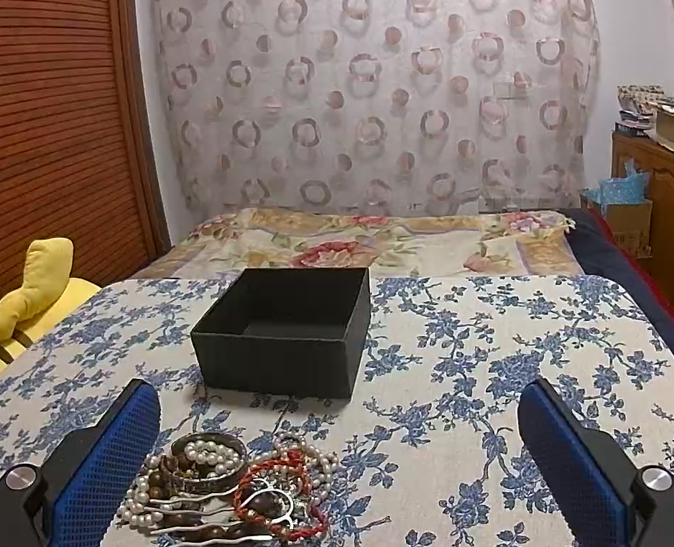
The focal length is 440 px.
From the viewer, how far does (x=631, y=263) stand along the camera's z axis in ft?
3.46

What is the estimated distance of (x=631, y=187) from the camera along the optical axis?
5.276 feet

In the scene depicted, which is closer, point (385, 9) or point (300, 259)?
point (300, 259)

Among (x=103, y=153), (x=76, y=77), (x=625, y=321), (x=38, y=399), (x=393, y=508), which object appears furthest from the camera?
(x=103, y=153)

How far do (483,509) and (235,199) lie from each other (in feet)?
7.63

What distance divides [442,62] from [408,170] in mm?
580

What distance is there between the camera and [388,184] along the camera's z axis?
2.24 m

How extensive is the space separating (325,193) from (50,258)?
5.692 ft

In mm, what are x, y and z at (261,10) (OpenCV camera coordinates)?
(-388, -1336, 1946)

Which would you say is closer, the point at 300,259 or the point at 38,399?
the point at 38,399

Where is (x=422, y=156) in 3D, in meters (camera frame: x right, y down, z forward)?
(0.433, -0.587, 2.151)

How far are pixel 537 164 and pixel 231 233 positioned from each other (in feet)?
5.07

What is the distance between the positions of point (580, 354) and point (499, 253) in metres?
0.93

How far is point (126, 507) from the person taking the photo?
0.24m

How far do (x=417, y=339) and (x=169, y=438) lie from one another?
9.24 inches

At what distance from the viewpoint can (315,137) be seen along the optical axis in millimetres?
2190

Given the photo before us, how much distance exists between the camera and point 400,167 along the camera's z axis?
219.3 centimetres

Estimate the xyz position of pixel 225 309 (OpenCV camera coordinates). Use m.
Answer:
(-0.103, 0.033, 0.404)

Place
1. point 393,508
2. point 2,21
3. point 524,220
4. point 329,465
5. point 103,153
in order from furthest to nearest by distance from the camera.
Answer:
point 524,220 > point 103,153 > point 2,21 > point 329,465 > point 393,508

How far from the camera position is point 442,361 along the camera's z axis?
371mm

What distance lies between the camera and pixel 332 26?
6.382 ft

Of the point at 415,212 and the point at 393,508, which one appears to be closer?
the point at 393,508

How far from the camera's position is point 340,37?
1964mm
